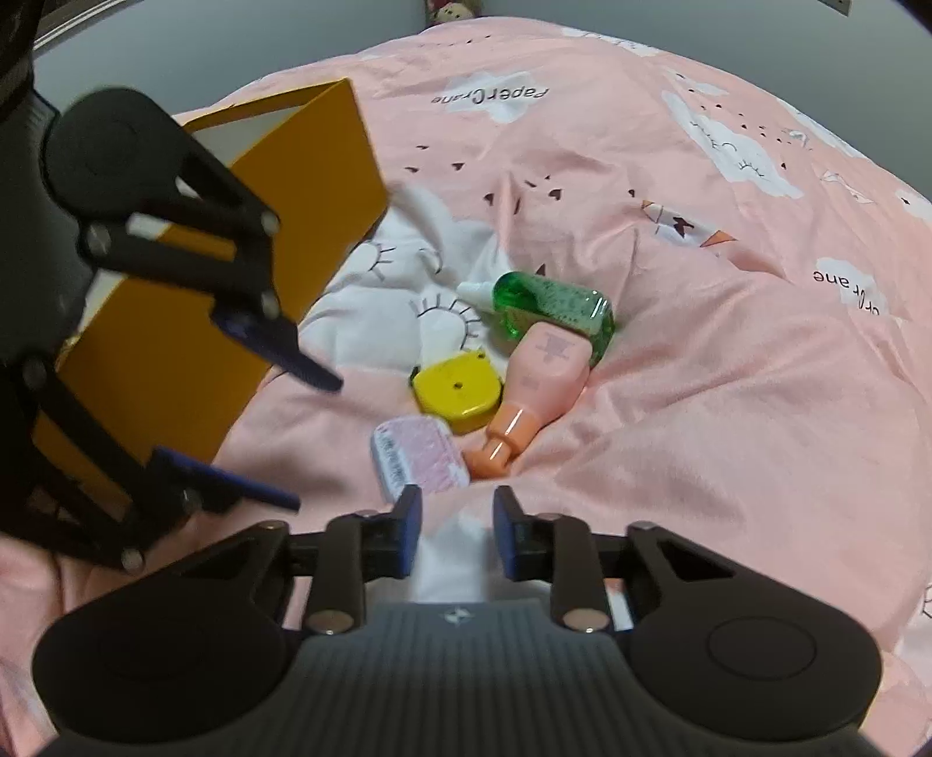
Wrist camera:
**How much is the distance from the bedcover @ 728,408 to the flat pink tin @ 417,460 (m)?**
approximately 0.169 m

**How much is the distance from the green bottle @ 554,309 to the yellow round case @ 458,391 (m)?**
approximately 0.079 m

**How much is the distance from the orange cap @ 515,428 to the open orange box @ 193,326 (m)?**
approximately 0.186 m

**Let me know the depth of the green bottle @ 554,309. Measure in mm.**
approximately 266 mm

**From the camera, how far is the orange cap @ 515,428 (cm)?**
approximately 24.7 cm

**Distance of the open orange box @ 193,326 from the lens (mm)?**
approximately 195 mm

